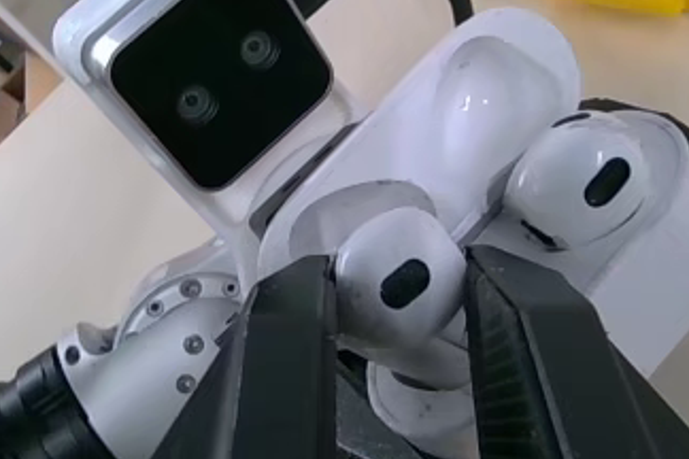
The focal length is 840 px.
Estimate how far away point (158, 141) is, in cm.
17.5
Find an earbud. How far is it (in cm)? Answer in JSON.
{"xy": [394, 283], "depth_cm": 9.9}
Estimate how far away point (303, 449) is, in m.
0.064
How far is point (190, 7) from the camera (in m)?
0.169
